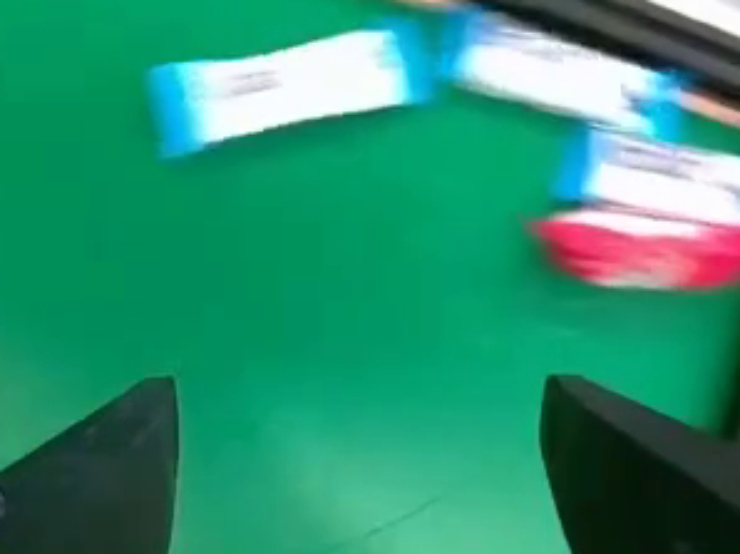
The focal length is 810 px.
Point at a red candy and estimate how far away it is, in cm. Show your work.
Location: (617, 247)
Endpoints: (653, 217), (653, 286)
Size in the image = 286 - 217 = 69 px
Real size: about 2.7 cm
Distance = focal length * real size / size in the image = 810 * 2.7 / 69 = 31.7 cm
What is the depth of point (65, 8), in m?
0.312
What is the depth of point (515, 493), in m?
0.312
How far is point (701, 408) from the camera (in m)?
0.324
